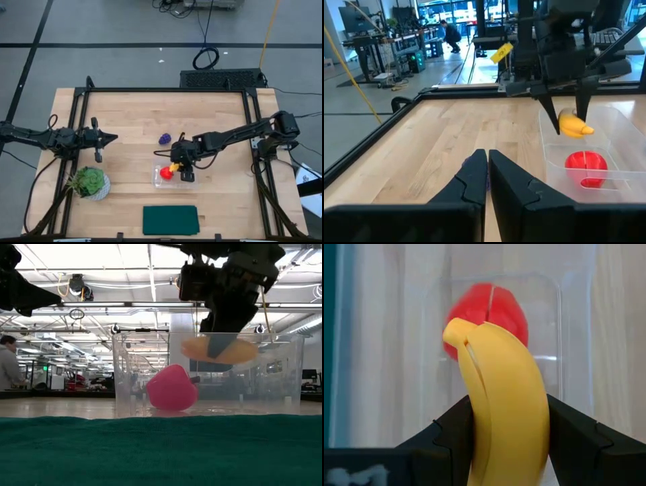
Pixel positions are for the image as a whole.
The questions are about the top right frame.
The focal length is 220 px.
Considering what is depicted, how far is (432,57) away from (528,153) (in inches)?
225.96

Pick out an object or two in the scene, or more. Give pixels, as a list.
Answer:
- yellow tag (502, 52)

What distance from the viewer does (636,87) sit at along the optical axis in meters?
0.69

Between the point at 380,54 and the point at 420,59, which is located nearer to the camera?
the point at 380,54

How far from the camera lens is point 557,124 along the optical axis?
369 mm

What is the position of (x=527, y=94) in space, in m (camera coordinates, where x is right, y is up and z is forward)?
(0.139, 0.085, 0.734)

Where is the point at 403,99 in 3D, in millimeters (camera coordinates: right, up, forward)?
(-277, 73, 712)

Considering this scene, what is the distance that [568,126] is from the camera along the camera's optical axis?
341 millimetres

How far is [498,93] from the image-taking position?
74.4 centimetres

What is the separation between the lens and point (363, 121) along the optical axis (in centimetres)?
279.6

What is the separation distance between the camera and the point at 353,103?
344.4 centimetres

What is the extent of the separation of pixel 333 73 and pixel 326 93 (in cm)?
209.3

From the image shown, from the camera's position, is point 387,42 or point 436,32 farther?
point 436,32

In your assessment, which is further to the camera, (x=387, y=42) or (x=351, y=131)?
(x=387, y=42)

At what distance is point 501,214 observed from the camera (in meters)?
0.08

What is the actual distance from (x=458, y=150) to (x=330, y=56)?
722.1 centimetres

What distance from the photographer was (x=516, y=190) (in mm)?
68

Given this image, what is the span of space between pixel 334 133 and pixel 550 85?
290.5cm
